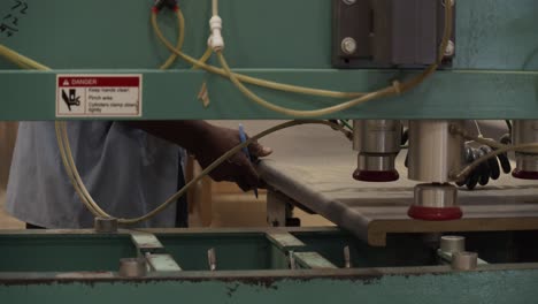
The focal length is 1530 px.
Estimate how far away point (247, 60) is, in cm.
229.3
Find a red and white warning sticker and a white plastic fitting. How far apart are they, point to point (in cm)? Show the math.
Red and white warning sticker: at (99, 96), depth ≈ 226.9 cm
White plastic fitting: at (216, 35), depth ≈ 222.5 cm
Gap across the image ≈ 19.6 cm
Depth gap = 226.9 - 222.5 = 4.4 cm
Distance = √(gap across the image² + depth gap²) = √(19.6² + 4.4²) = 20.1 cm
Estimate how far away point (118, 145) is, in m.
3.696
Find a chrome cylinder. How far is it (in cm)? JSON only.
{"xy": [435, 151], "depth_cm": 238.3}
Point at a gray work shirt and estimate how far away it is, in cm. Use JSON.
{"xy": [100, 168], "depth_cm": 370.1}
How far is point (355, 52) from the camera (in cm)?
229.4
